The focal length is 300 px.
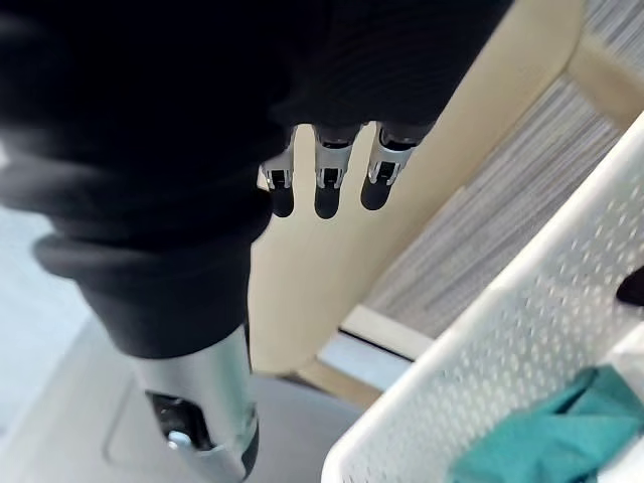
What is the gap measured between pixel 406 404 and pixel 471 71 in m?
0.24

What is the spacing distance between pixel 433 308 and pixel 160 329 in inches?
38.41

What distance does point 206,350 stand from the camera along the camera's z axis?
0.07 m

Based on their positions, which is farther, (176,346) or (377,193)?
(377,193)

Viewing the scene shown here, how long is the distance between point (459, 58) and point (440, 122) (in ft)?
0.61

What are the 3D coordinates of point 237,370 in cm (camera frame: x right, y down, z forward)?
(-1.9, 2.9, 7.5)

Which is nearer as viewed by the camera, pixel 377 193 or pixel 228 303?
pixel 228 303

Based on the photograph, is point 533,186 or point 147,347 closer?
point 147,347

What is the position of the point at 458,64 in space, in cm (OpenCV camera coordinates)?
(2.9, -3.8, 6.1)

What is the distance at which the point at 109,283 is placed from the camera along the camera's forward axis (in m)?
0.06

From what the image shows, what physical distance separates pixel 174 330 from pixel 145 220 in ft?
0.08

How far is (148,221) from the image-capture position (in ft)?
0.17

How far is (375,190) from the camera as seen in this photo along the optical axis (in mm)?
156

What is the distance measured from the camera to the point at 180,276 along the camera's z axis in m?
0.06

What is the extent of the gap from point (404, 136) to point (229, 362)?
3.51 inches

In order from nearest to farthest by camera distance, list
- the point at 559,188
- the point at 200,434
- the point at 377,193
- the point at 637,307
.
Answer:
the point at 200,434
the point at 377,193
the point at 637,307
the point at 559,188

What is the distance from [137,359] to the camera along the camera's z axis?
2.60 inches

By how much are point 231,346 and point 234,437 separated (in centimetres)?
2.8

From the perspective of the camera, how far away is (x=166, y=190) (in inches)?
1.91

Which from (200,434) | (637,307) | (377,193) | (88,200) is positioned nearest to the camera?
(88,200)

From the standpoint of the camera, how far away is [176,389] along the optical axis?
69 mm

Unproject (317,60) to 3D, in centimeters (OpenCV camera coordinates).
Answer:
(0.1, -3.0, 4.8)

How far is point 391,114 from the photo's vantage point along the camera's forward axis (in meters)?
0.07
